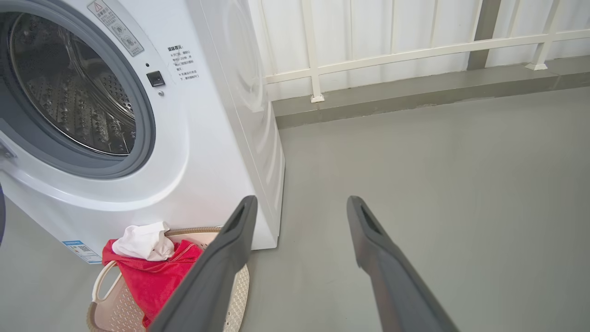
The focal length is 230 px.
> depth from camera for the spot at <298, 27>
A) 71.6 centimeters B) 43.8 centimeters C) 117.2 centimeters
C)
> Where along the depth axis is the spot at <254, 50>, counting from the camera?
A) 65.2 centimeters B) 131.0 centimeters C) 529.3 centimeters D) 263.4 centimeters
A)
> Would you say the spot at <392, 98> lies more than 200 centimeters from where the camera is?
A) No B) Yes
A)
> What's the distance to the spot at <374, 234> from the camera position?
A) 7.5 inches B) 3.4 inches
B)
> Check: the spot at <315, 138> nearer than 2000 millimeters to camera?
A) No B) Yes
B)
